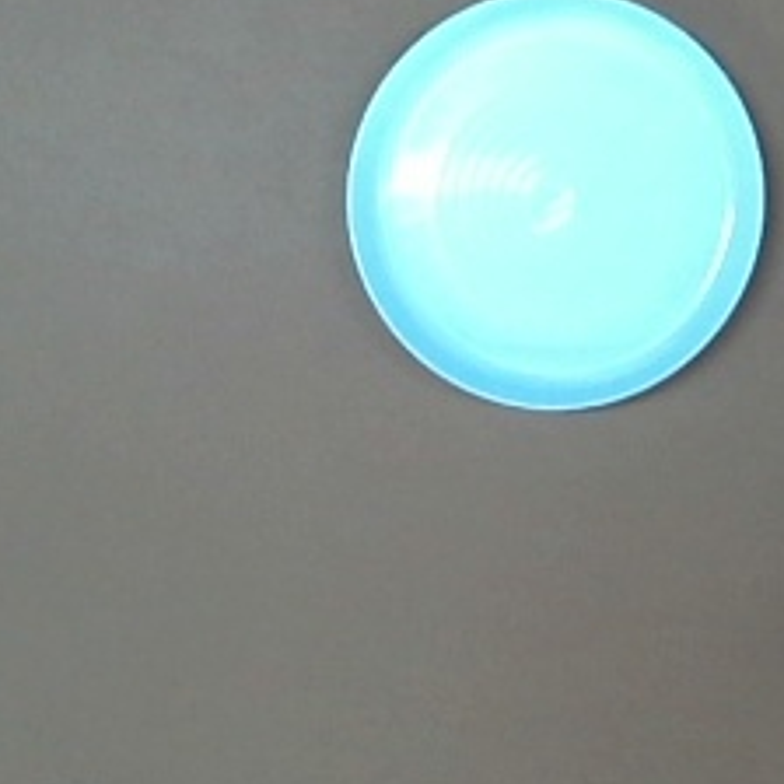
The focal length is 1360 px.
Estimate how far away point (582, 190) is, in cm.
61.2
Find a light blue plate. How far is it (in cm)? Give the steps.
Pixel: (554, 176)
Endpoints: (348, 199), (764, 199)
Span in pixels = 764 - 348 = 416 px
Actual span ~ 18.5 cm
Distance from the camera = focal length * actual span / span in pixels = 1360 * 18.5 / 416 = 60.5 cm
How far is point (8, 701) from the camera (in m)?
0.648
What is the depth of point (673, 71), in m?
0.601
